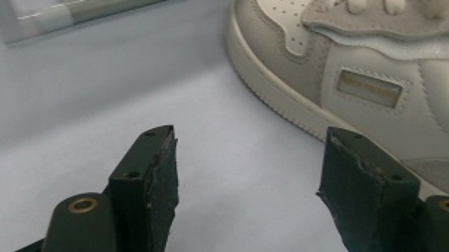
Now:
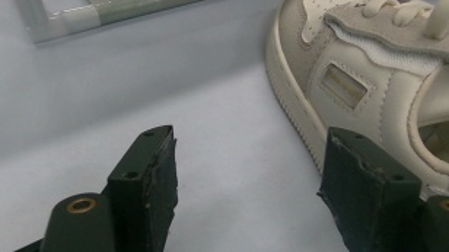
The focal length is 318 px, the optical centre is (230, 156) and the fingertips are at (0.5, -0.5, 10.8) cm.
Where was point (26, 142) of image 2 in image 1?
[0, 141]
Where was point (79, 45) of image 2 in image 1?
[51, 45]
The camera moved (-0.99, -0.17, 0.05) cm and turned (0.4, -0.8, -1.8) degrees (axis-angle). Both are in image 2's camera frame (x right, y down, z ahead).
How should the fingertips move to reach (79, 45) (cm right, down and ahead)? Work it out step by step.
In image 1: (51, 45)
Lens distortion: small
Without the rotation = (51, 45) rotated by (-0.4, 0.8, 1.8) degrees = (61, 43)
Shift in x = 61 - 79 = -18 px
Pixels from centre = 61 - 230 = -169 px
Depth = (focal length × move right - pixels from centre × move ahead) / shift = (318 × (-0.99) - (-169) × 0.05) / (-18) = (-314.82 - (-8.45)) / (-18) = -306.37 / (-18) = 17.0 cm
Right of the camera = (x - centre x) × depth / focal length = (79 - 230) × 17.0 / 318 = -8.1 cm
Down from the camera = (y - centre y) × depth / focal length = (45 - 156) × 17.0 / 318 = -5.9 cm
From the fingertips = (right, down, depth) - fingertips = (-8.1, -5.9, 17.0) - (0.5, -0.5, 10.8) = (-8.6, -5.4, 6.2) cm
If I closed now, would that point be between the fingertips? no
